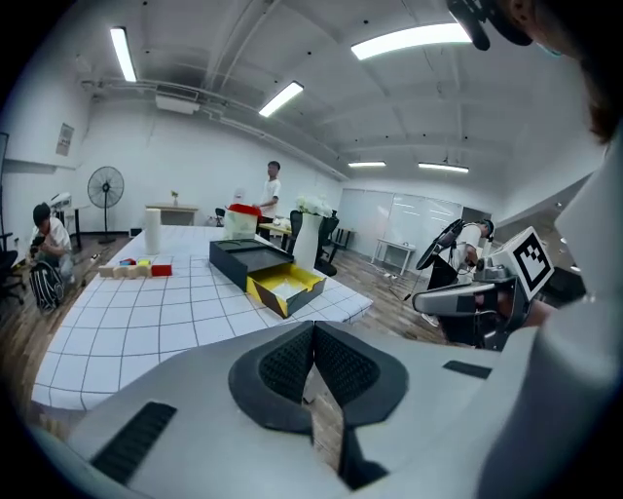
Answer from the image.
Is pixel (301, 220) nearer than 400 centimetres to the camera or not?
yep
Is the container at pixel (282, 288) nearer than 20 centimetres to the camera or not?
nope
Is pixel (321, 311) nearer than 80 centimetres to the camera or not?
yep
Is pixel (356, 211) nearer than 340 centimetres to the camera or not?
nope
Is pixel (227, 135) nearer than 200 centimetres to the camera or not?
nope
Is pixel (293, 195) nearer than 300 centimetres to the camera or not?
nope
